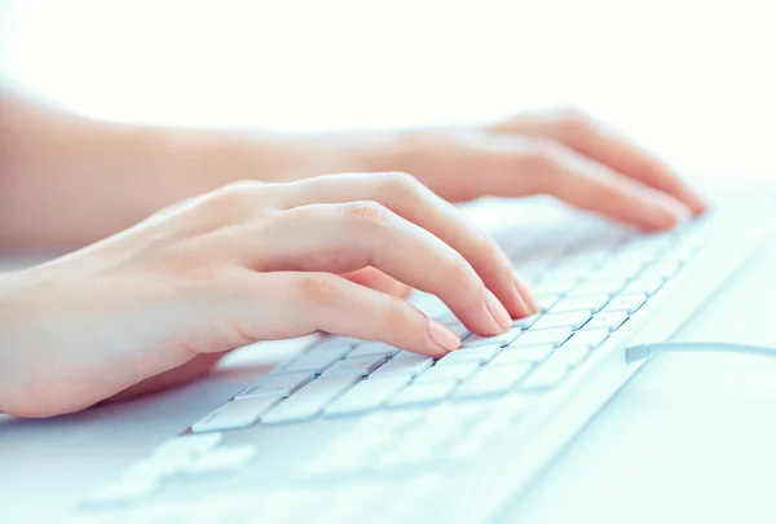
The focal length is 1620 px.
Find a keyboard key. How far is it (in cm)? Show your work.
Location: (309, 400)
Edge pixels: (263, 423), (358, 375)
Apparent span = sqrt((358 - 263)**2 + (423 - 375)**2) = 106 px
True span ~ 3.2 cm
Distance = focal length * true span / apparent span = 1620 * 3.2 / 106 = 48.9 cm
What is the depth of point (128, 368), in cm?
51.8
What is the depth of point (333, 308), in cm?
51.0
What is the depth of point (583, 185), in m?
0.692
